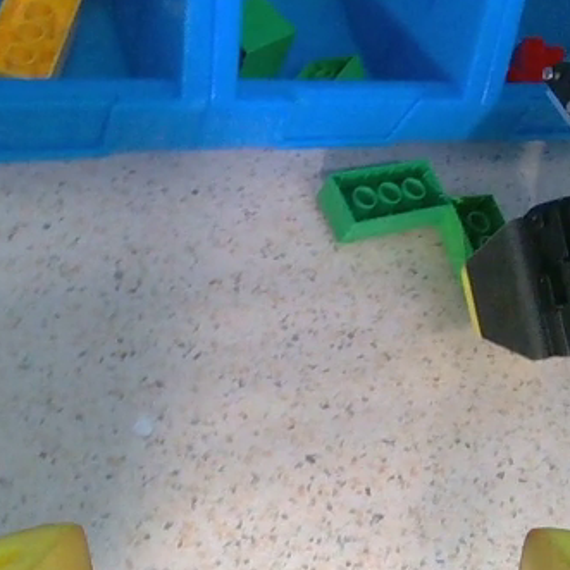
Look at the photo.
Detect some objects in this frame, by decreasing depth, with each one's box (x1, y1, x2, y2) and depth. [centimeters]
- green toy block: [298, 55, 367, 81]; 37.0 cm
- green toy block: [319, 162, 453, 243]; 35.4 cm

